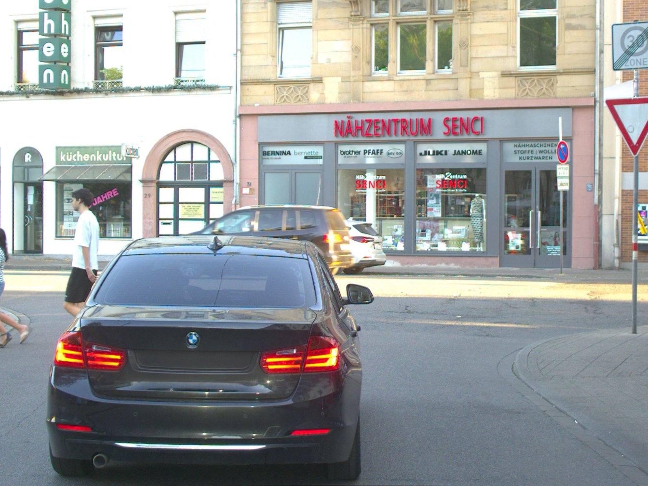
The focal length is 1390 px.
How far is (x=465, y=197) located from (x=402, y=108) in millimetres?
4046

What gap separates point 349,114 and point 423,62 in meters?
6.13

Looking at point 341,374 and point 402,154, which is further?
point 402,154

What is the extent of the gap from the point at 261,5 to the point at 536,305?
820 inches

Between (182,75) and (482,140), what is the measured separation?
9599 millimetres

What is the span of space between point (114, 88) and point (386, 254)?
12035 mm

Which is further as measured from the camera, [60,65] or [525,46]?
[60,65]

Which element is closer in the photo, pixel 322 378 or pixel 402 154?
pixel 322 378

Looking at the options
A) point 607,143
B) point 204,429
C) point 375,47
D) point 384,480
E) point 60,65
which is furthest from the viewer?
point 60,65

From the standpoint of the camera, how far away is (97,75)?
43.1 m

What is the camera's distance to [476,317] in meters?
20.4

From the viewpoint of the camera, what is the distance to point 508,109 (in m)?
38.3

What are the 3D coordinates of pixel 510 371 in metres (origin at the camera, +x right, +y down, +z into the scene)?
(1.89, 1.29, 14.11)

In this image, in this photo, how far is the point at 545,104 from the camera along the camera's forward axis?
37742mm

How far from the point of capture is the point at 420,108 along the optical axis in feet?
128

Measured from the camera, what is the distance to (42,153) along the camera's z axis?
144 feet

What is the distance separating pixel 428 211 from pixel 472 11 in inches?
264

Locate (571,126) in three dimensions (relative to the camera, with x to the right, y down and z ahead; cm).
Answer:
(671, -315, 3761)

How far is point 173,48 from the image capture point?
138 ft

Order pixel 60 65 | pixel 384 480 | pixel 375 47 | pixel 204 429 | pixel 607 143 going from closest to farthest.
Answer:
pixel 204 429 → pixel 384 480 → pixel 607 143 → pixel 375 47 → pixel 60 65

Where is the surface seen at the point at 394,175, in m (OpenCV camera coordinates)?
(2.01, -1.90, 39.63)

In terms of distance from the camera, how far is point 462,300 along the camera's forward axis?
2349 cm

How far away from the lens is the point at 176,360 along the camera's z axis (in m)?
7.11
